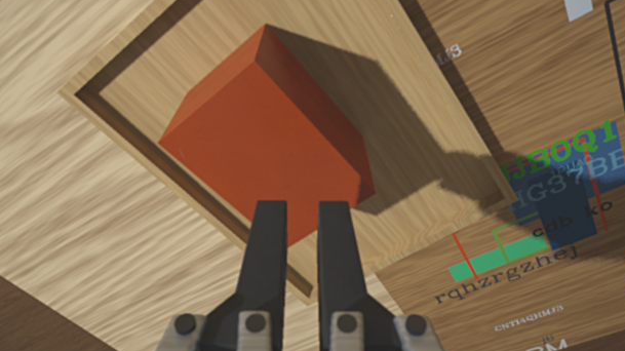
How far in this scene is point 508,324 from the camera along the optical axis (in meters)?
0.30

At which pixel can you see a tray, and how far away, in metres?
(355,72), 0.191 metres

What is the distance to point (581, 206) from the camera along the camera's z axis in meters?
0.24

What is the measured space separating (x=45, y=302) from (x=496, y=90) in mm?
304

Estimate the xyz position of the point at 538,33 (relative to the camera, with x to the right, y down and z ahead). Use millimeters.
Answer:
(99, -63, 185)

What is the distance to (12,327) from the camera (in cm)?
138.0

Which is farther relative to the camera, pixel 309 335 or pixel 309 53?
pixel 309 335

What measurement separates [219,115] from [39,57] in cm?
10.2

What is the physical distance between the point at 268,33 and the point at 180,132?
56 millimetres

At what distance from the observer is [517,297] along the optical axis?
0.931 ft

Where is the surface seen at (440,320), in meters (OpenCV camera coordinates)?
(0.090, 0.102, 0.297)

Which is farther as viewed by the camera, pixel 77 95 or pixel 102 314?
pixel 102 314

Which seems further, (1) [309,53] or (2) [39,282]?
(2) [39,282]

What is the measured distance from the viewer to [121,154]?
8.57 inches

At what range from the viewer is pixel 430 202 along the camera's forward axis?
234 mm

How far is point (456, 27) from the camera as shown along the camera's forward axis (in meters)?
0.18

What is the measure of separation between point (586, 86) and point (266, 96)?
15.6 cm

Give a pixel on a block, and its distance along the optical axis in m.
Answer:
[269,137], 0.155 m

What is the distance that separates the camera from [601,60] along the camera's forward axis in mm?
192
